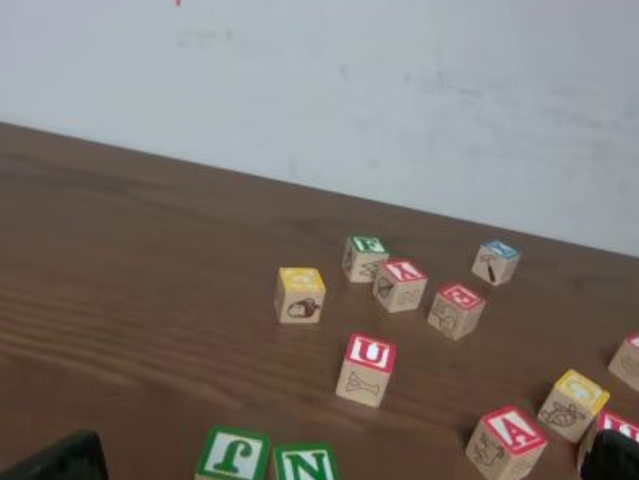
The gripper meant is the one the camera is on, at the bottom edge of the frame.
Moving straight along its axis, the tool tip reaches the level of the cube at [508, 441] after 14.9 centimetres.
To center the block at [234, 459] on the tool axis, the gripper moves 5.0 centimetres left and 11.4 centimetres down.
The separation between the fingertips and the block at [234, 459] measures 16.8 centimetres.
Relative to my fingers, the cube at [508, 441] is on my right.
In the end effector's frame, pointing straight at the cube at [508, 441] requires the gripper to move down.
